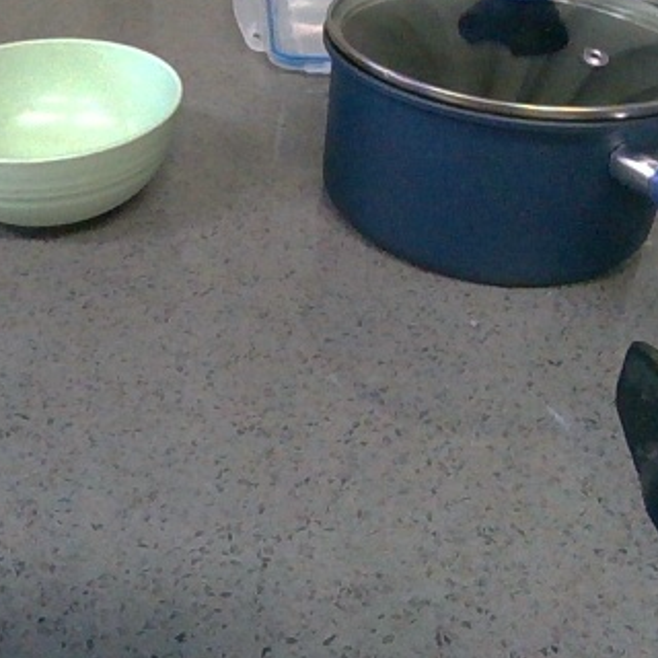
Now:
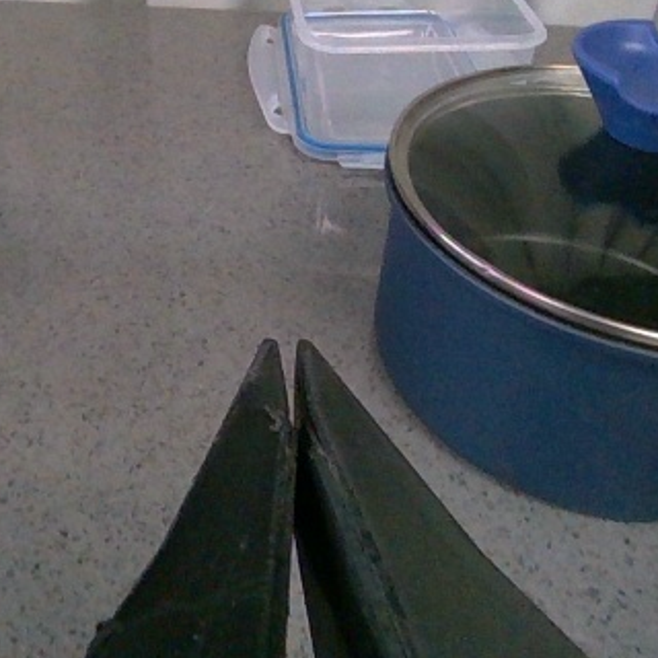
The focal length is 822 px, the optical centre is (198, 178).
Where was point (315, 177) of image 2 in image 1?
[285, 83]
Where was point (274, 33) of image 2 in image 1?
out of view
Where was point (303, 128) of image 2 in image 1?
[276, 46]
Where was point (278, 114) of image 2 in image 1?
[256, 37]
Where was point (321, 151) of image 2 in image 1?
[291, 62]
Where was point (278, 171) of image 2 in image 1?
[255, 80]
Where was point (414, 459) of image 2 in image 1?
[347, 251]
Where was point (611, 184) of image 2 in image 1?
[493, 28]
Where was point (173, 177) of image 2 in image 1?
hidden
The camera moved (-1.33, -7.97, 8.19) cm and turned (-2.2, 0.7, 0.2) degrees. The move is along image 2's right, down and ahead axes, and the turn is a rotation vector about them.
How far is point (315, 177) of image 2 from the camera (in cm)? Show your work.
Same point in image 1: (285, 83)
Lens distortion: small
Corrected for the turn = (285, 83) rotated by (2.2, -0.7, -0.2) degrees = (275, 51)
Shift in y = 51 - 177 = -126 px
Pixels from centre = 51 - 178 = -127 px
Depth = (focal length * move down - pixels from centre * move ahead) / shift = (822 * (-7.97) - (-127) * 8.19) / (-126) = (-6551.34 - (-1040.13)) / (-126) = -5511.21 / (-126) = 43.7 cm
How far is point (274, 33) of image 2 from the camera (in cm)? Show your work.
Same point in image 1: out of view, so can't triangulate
Depth ≈ 58.7 cm
